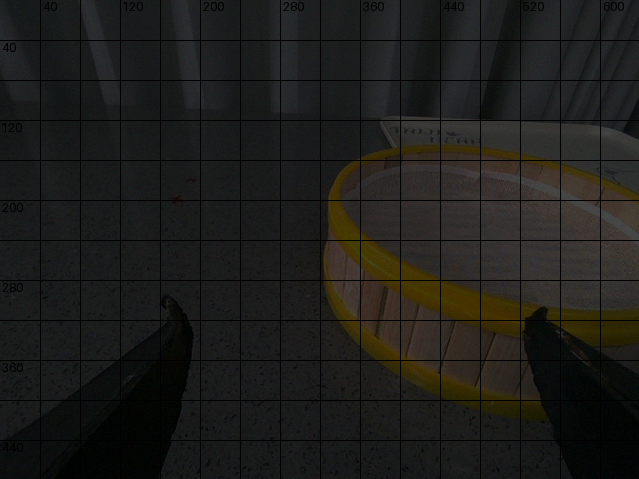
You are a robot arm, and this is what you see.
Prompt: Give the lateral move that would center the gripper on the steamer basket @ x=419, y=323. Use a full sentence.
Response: Measured sideways from the fingers, the position of the steamer basket @ x=419, y=323 is 1.6in right.

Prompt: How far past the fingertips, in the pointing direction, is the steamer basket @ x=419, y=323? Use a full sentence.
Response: Along the gripper's pointing direction, the steamer basket @ x=419, y=323 lies ahead of the fingertips by 2.8in.

